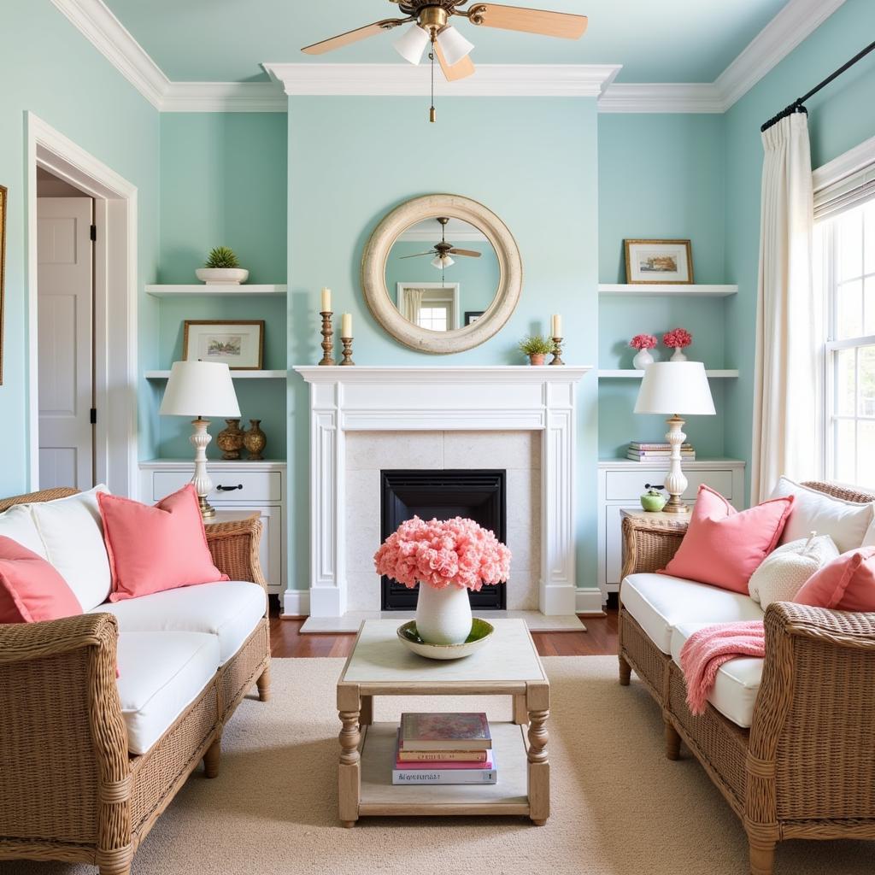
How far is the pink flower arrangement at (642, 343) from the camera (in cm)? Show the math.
Edge pixels: (628, 343), (657, 339)
Physical size: about 17.3 cm
Size in the image = sqrt((657 - 628)^2 + (343 - 339)^2) = 29 px
Focal length: about 750 px
Depth = focal length * physical size / size in the image = 750 * 17.3 / 29 = 447.4 cm
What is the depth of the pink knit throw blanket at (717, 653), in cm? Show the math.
Edge pixels: (686, 697), (763, 626)
Physical size: about 29.9 cm
Size in the image = sqrt((763 - 686)^2 + (697 - 626)^2) = 105 px
Depth = focal length * physical size / size in the image = 750 * 29.9 / 105 = 213.6 cm
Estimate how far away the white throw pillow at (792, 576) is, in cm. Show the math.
Edge pixels: (755, 602), (825, 534)
Physical size: about 31.7 cm
Size in the image = sqrt((825 - 755)^2 + (602 - 534)^2) = 98 px
Depth = focal length * physical size / size in the image = 750 * 31.7 / 98 = 242.6 cm
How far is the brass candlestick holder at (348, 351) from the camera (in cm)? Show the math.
Edge pixels: (347, 337), (347, 365)
Physical size: about 15.7 cm
Size in the image = 365 - 337 = 28 px
Depth = focal length * physical size / size in the image = 750 * 15.7 / 28 = 420.5 cm
